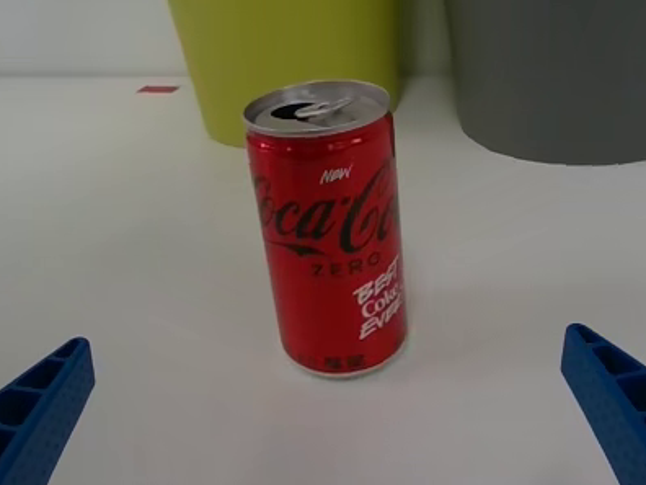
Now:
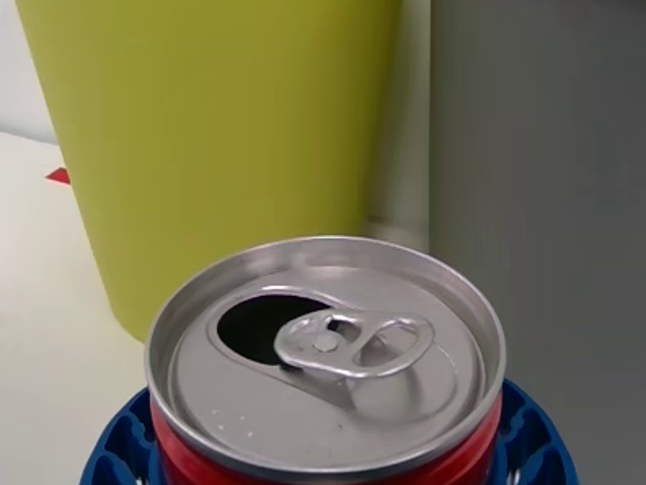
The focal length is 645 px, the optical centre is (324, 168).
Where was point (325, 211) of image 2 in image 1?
[368, 12]
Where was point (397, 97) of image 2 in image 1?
out of view
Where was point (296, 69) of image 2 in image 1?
out of view
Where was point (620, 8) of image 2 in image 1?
out of view
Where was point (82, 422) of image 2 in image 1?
[211, 184]
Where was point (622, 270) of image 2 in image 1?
out of view
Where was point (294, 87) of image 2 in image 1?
out of view
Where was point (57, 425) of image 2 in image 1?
[193, 187]
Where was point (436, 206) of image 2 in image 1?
out of view
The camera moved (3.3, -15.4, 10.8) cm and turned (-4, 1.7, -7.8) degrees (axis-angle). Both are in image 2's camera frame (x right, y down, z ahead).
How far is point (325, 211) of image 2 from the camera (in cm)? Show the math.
Same point in image 1: (368, 12)
Lens distortion: small
Without the rotation = (368, 12) rotated by (4, -1.7, 7.8) degrees = (374, -30)
Parallax in y = -30 − 211 = -241 px
Pixels from centre = -30 − 168 = -198 px
Depth = (focal length × move down − pixels from centre × move ahead) / parallax = (645 × (-15.4) − (-198) × 10.8) / (-241) = (-9933 − (-2138.4)) / (-241) = -7794.6 / (-241) = 32.3 cm
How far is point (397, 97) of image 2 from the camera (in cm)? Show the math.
Same point in image 1: out of view, so can't triangulate
Estimated depth ≈ 41.9 cm
